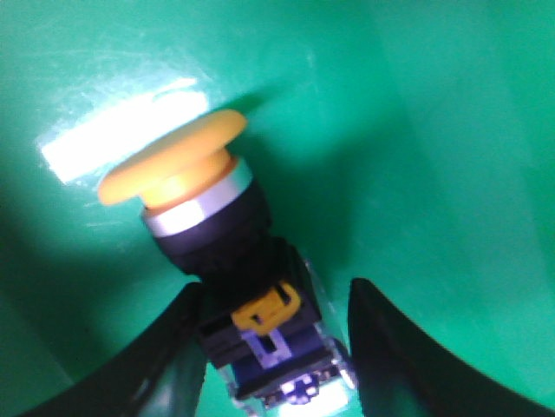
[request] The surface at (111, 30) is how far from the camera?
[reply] about 10.9 centimetres
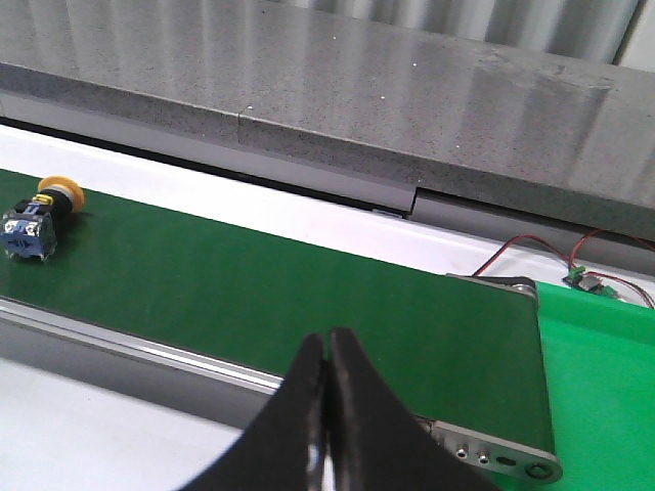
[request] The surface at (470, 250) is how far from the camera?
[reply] about 59.0 centimetres
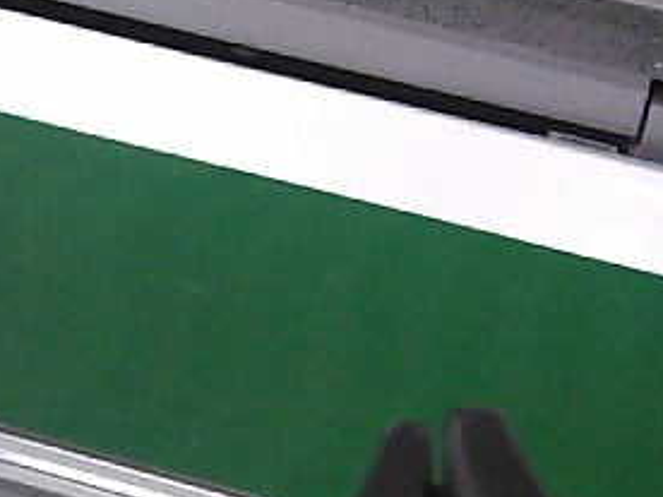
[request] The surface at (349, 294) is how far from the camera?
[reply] about 41.8 centimetres
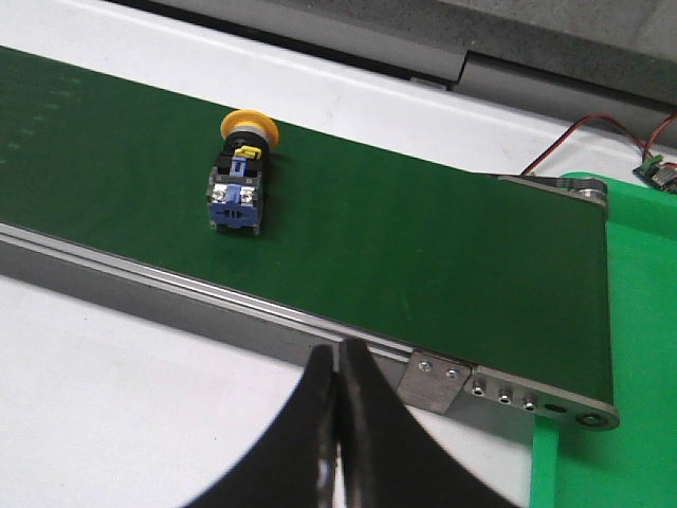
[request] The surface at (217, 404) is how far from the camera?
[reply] about 32.9 centimetres
